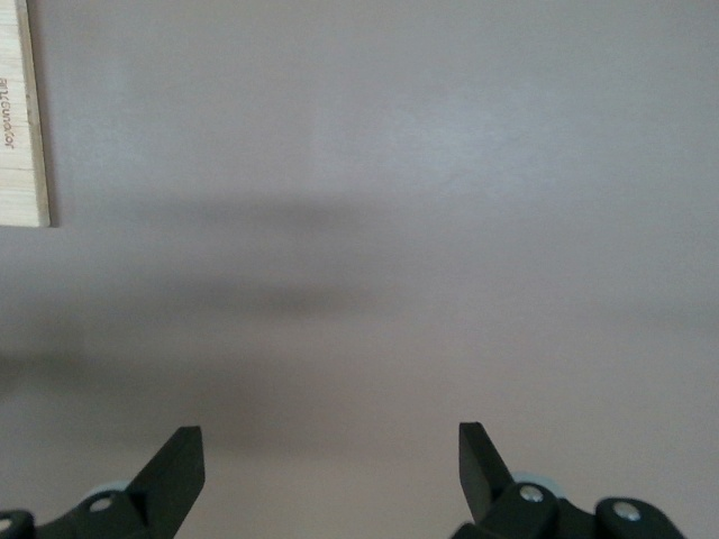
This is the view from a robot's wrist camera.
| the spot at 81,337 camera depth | 53 cm |
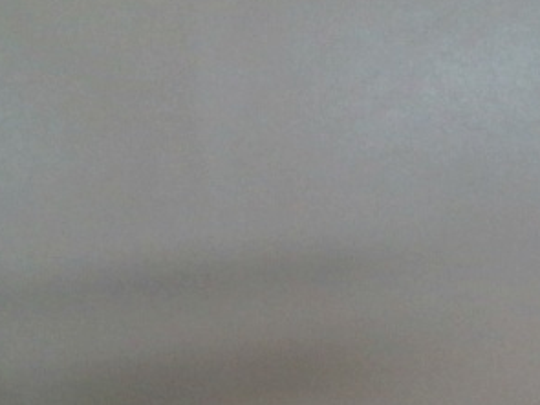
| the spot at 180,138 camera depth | 65 cm |
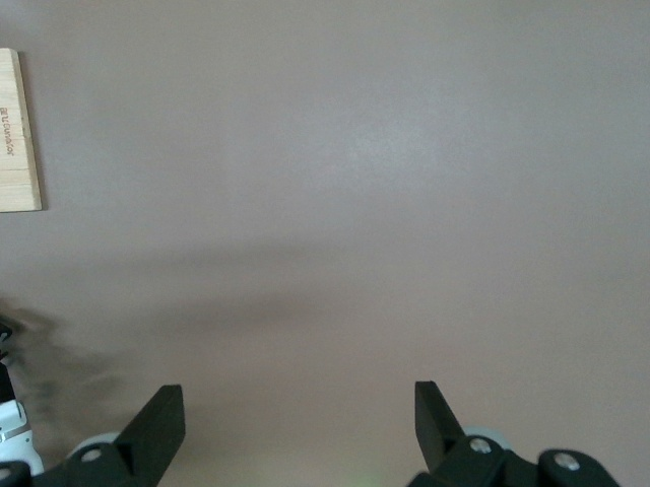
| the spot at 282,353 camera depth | 66 cm |
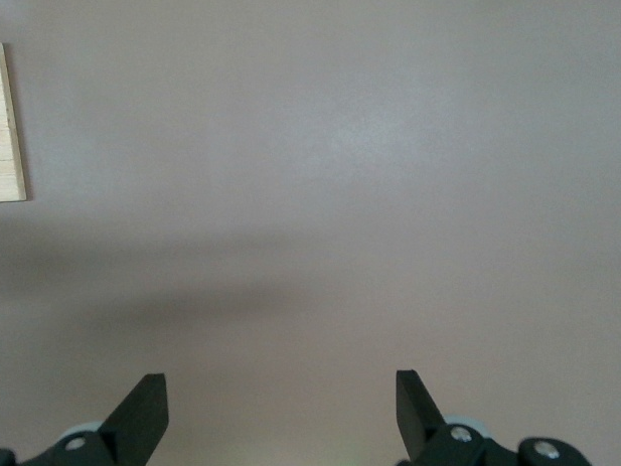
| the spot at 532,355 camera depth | 67 cm |
